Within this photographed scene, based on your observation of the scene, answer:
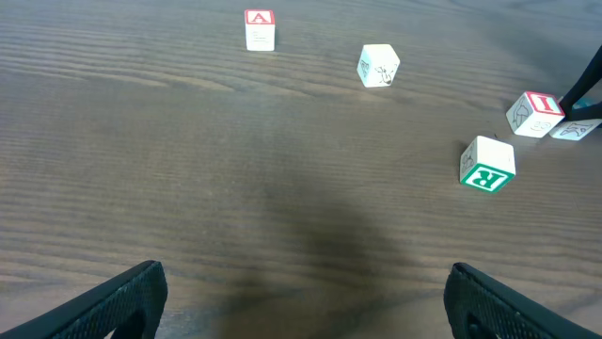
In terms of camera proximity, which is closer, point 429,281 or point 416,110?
point 429,281

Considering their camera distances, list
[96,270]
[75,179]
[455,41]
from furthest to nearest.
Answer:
[455,41]
[75,179]
[96,270]

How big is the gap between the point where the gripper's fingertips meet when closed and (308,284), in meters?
0.108

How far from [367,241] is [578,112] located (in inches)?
9.18

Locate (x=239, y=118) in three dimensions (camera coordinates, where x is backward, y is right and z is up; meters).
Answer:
(-0.273, -0.057, 0.046)

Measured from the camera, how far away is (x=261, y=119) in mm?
275

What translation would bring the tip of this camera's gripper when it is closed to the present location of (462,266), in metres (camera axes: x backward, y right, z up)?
(0.006, 0.047, 0.005)

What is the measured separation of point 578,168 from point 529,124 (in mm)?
58

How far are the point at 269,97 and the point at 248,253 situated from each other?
0.503ft

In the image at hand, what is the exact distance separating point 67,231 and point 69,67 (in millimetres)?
179

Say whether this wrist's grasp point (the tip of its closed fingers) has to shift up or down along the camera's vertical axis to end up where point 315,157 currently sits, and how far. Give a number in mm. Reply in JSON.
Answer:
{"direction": "up", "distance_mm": 44}

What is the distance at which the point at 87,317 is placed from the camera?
2.49 inches

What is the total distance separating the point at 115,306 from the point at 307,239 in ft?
0.493

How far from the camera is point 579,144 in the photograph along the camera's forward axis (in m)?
0.300

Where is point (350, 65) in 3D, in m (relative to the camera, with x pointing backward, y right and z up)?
(-0.336, 0.052, 0.115)

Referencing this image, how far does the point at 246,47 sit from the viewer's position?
13.00 inches

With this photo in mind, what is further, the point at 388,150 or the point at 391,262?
the point at 388,150

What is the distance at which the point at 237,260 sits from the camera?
0.200 metres

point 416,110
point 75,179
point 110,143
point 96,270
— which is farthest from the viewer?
point 416,110

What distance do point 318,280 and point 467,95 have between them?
0.849ft

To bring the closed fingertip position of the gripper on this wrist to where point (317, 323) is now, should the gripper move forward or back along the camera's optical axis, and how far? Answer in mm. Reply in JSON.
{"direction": "forward", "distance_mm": 88}

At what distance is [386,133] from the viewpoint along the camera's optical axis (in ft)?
0.921

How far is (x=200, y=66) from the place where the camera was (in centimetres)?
30.9

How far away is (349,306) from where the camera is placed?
0.191 meters

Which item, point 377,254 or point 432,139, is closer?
point 377,254

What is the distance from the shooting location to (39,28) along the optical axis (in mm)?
317

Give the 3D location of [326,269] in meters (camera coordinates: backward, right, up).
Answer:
(-0.202, 0.016, -0.066)
